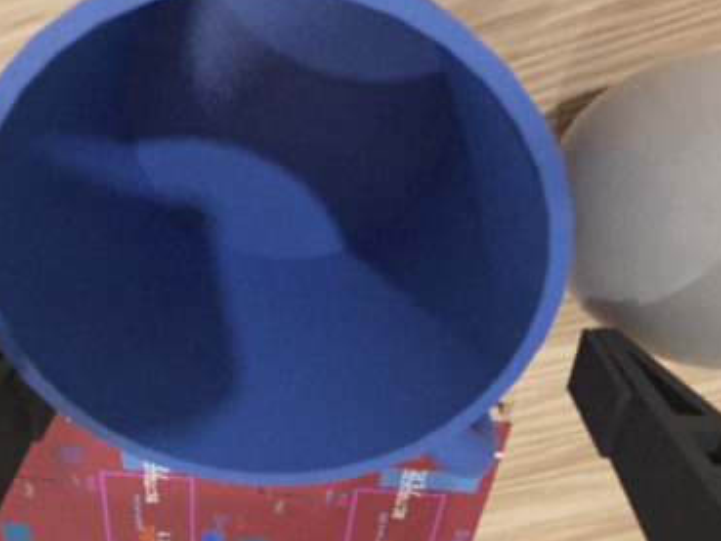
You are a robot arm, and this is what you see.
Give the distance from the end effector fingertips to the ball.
about 0.076 m
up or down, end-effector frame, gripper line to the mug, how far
up by 0.007 m
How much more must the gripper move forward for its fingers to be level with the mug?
about 0.045 m
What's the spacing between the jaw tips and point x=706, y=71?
about 0.090 m
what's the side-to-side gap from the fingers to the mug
left by 0.015 m
